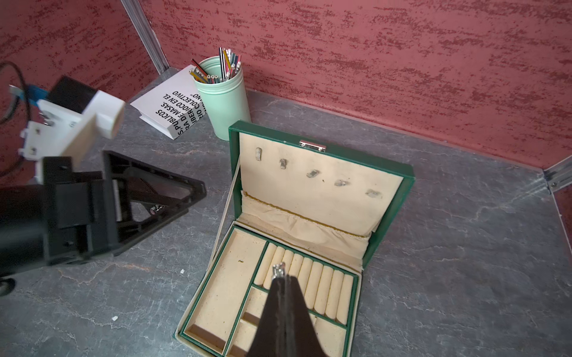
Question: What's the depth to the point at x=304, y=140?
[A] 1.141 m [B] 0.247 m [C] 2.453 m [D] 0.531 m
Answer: B

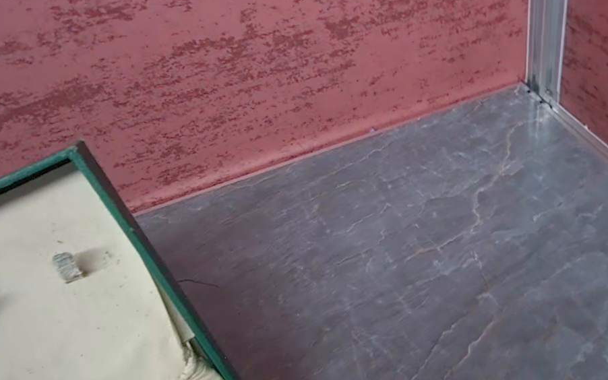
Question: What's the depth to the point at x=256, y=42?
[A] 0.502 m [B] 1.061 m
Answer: A

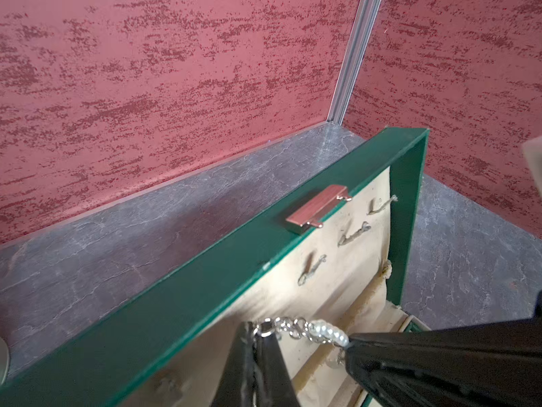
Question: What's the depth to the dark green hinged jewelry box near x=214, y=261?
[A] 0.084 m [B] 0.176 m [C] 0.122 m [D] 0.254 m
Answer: A

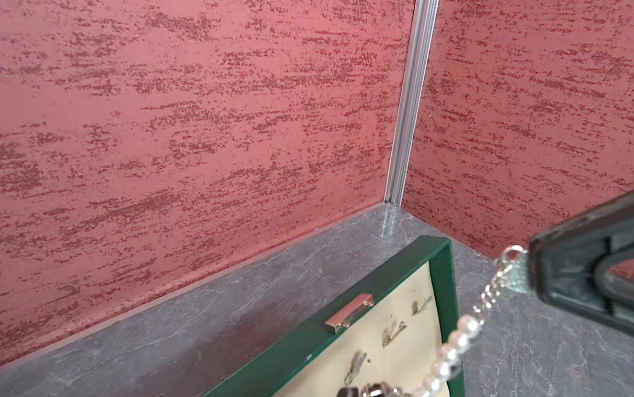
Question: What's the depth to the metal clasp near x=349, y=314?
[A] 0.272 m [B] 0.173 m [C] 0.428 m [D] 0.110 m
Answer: B

